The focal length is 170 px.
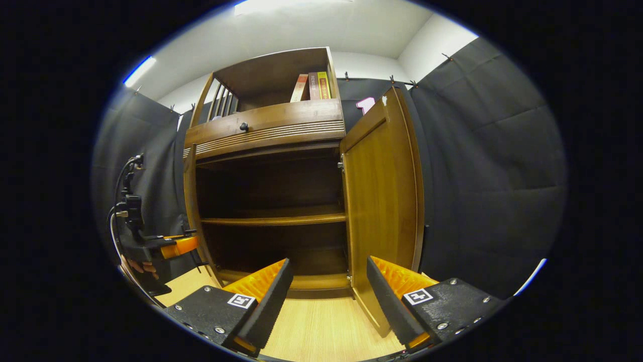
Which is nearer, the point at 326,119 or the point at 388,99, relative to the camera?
the point at 388,99

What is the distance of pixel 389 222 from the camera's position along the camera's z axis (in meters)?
0.20

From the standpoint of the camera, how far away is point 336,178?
0.80 m

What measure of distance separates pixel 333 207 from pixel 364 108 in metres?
0.78

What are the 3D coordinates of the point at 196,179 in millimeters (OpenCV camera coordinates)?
(-498, -26, 486)

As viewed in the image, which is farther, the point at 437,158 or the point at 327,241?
the point at 437,158

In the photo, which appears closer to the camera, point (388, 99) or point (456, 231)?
point (388, 99)

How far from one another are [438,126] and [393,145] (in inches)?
42.53

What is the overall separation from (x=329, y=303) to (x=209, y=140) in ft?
2.50

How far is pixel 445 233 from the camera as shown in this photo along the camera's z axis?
32.39 inches

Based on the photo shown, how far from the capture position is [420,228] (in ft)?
0.46

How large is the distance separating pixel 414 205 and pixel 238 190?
2.749ft

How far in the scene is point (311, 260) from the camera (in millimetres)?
667

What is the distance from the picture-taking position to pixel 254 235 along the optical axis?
0.80 m

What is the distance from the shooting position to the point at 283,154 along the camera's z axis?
47.9 centimetres

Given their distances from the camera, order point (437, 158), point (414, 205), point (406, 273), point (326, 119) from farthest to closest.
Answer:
point (437, 158) → point (326, 119) → point (414, 205) → point (406, 273)

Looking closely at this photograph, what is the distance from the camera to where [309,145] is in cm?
42.9

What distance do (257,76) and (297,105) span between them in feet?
1.70

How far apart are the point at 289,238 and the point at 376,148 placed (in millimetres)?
741

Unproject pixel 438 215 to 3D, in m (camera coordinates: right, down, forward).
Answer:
(0.802, 0.238, 0.890)

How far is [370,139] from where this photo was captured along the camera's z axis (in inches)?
9.16

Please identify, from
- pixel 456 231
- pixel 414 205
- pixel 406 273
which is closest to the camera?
pixel 406 273

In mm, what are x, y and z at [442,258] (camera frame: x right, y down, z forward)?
(855, 599, 804)
